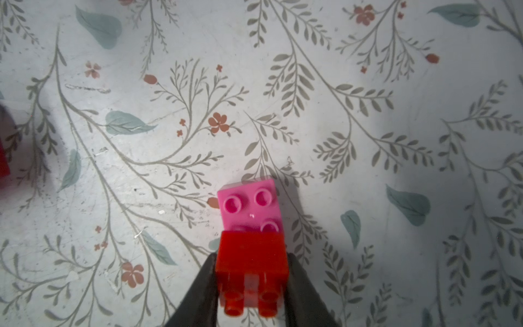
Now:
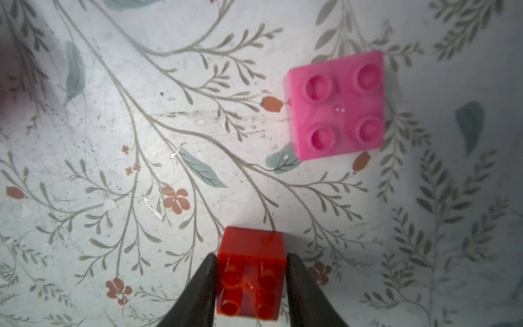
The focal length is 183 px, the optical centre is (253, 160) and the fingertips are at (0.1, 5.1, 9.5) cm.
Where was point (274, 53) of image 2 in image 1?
[217, 169]
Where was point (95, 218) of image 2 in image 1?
[55, 289]
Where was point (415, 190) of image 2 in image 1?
[322, 274]
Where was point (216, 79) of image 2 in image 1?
[176, 183]
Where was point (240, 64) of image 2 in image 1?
[194, 175]
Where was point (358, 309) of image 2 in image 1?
out of view
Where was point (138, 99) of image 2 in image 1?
[117, 192]
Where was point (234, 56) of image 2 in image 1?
[190, 169]
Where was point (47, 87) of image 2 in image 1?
[48, 178]
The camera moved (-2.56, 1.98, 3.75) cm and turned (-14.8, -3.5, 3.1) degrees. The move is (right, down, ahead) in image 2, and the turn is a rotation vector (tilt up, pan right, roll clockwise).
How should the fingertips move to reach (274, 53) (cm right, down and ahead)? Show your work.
In image 1: (217, 169)
Lens distortion: small, but non-square pixels can throw off triangulation
Depth ≈ 8.0 cm
Right of the camera ≈ 0.9 cm
Down from the camera ≈ -4.4 cm
From the fingertips = (right, down, depth) - fingertips = (0.9, -4.4, 8.0) - (0.1, 5.1, 9.5) = (0.8, -9.5, -1.5) cm
Between the fingers? no
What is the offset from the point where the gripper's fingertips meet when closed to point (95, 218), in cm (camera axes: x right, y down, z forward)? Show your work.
In image 1: (55, 289)
Lens distortion: small, but non-square pixels can throw off triangulation
Depth ≈ 10.6 cm
Right of the camera ≈ -9.1 cm
Down from the camera ≈ 3.2 cm
From the fingertips = (right, down, depth) - fingertips = (-9.1, 3.2, 10.6) - (0.1, 5.1, 9.5) = (-9.2, -1.9, 1.1) cm
Between the fingers? no
